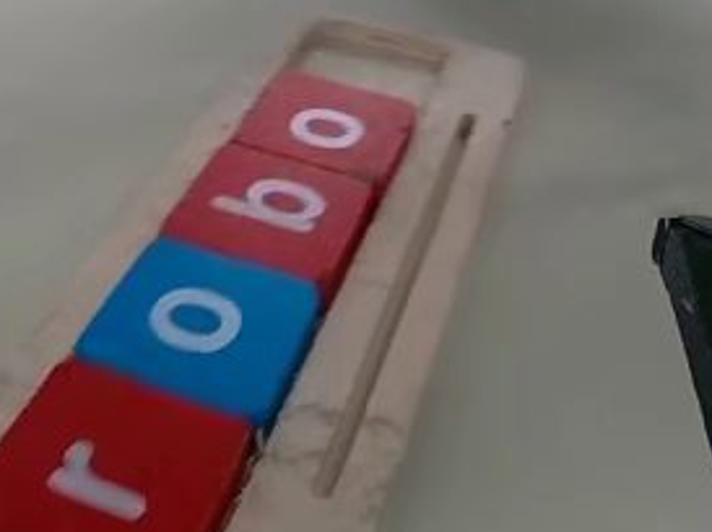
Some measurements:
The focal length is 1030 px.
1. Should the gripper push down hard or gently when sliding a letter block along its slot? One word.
Gently
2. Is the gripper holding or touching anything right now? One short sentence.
No, the visible dark finger at the right edge isn't holding or touching anything.
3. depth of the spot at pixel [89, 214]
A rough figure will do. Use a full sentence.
From where the picture was taken, the spot at pixel [89, 214] is about 18 cm away.
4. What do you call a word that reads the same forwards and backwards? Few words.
A palindrome
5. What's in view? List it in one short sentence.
A wooden tray holding three red letter blocks and one blue one, on a pale surface, with a dark gripper part at the right edge.
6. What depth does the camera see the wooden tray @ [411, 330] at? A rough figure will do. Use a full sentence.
The camera's distance to the wooden tray @ [411, 330] comes out to 16 cm.
